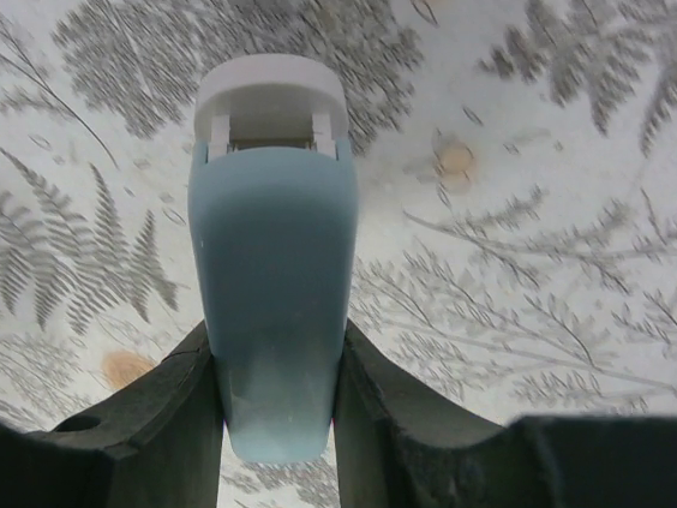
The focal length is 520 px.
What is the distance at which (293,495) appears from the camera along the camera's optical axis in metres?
0.286

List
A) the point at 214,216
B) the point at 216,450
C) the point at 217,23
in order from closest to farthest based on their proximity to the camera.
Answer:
the point at 214,216 → the point at 216,450 → the point at 217,23

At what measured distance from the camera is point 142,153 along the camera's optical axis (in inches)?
7.31

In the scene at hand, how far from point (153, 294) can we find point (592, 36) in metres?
0.185

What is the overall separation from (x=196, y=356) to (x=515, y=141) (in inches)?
4.46

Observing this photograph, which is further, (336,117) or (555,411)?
(555,411)

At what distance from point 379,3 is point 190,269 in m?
0.124

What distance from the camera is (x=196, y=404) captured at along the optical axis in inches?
3.61

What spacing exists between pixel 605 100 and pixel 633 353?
9.4 cm

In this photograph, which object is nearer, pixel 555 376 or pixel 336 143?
pixel 336 143

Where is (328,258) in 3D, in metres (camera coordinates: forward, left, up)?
(0.087, 0.002, -0.001)

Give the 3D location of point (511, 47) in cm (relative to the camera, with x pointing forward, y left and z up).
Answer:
(14.8, -4.7, 5.6)

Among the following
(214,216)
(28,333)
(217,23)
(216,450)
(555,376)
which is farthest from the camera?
(28,333)

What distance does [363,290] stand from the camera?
201 mm

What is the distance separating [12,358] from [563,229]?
281 mm

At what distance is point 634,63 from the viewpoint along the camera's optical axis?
0.476 feet

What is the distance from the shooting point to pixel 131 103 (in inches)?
6.93

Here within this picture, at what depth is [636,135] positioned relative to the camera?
15.4 cm

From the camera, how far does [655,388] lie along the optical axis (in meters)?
0.200

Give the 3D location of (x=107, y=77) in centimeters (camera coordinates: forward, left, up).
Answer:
(17.2, 8.0, 6.1)

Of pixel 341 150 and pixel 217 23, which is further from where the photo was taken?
pixel 217 23

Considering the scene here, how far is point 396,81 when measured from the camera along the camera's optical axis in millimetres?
157

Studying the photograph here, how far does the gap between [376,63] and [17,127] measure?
14.0 cm
